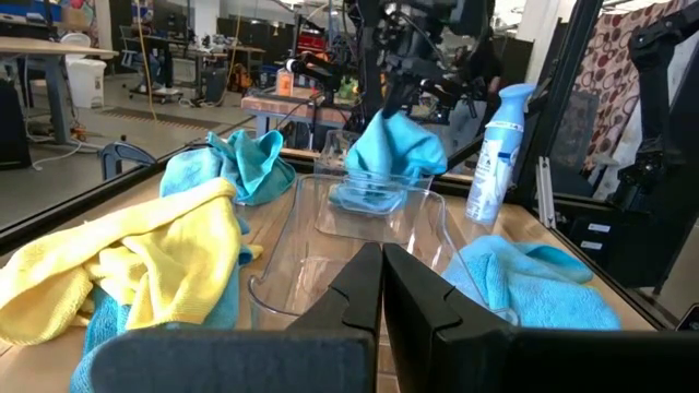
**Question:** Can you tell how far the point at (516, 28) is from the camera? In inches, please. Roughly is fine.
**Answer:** About 157 inches.

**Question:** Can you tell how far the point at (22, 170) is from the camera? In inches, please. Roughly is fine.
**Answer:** About 101 inches.

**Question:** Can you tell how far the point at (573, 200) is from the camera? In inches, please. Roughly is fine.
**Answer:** About 32 inches.

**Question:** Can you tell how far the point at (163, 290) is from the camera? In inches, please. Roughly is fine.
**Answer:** About 11 inches.

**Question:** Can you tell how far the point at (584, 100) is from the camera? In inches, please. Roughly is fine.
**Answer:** About 107 inches.

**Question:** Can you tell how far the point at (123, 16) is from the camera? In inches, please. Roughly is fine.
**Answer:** About 164 inches.

